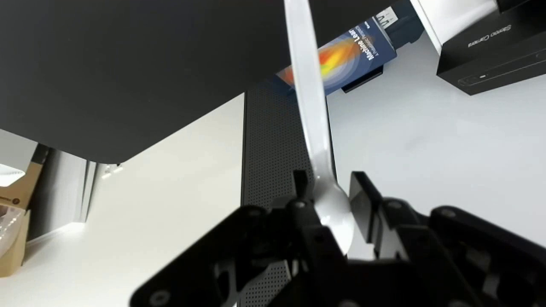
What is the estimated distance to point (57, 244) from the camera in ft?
5.363

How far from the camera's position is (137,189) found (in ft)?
4.522

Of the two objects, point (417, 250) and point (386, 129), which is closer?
point (417, 250)

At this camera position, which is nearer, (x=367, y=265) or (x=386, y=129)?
(x=367, y=265)

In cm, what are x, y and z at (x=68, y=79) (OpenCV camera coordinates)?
(-28.6, -10.6, 43.5)

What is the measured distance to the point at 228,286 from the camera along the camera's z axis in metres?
0.101

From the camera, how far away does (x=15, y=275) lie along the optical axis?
1803 mm

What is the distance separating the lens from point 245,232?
0.108m

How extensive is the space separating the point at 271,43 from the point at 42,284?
1.847m

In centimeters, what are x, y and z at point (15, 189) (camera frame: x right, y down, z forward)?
(-127.2, 16.9, 153.9)

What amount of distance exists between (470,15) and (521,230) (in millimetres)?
395

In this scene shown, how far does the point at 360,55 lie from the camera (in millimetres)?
702

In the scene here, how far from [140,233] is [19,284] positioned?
1059 millimetres

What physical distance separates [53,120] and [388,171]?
66.7 cm

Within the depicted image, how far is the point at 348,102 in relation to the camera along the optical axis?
84.9 cm

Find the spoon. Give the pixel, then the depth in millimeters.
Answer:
[315,124], 157 millimeters

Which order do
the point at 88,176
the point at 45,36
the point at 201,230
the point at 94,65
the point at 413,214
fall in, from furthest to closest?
the point at 88,176 → the point at 201,230 → the point at 94,65 → the point at 45,36 → the point at 413,214

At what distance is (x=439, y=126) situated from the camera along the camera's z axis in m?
0.688
